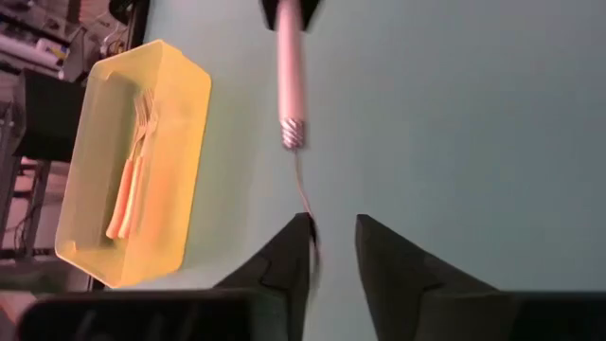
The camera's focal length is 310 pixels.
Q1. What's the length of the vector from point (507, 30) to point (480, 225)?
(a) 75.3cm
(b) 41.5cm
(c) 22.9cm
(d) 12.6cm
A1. (d)

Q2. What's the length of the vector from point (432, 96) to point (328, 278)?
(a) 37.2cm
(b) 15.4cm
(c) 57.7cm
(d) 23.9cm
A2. (b)

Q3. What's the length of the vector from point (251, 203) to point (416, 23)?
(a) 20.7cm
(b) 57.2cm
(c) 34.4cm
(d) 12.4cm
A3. (a)

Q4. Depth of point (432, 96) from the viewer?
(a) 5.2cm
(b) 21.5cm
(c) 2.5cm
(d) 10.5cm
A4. (b)

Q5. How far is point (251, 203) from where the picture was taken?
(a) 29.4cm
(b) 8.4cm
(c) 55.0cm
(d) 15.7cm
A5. (a)

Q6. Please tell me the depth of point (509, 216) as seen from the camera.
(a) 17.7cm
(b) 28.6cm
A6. (a)

